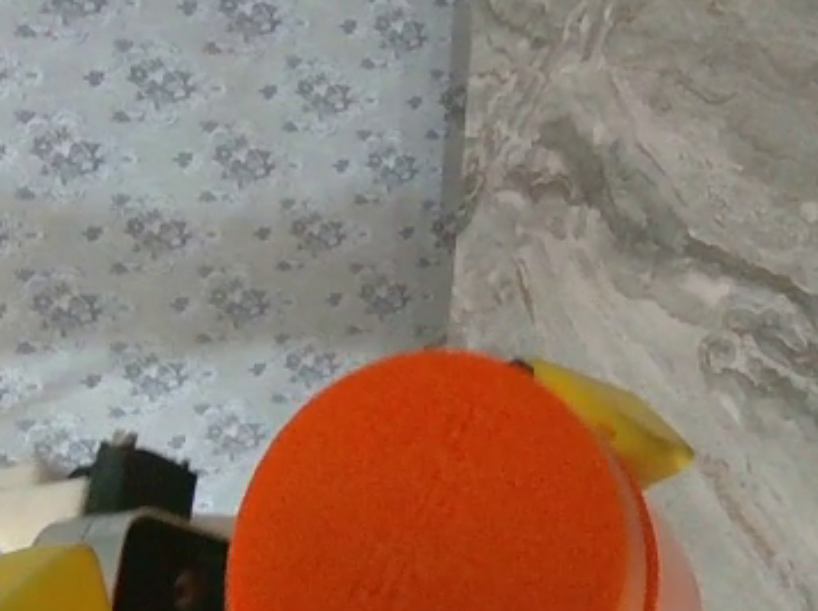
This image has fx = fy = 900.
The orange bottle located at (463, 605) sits 1 centimetre from the gripper's fingertips.
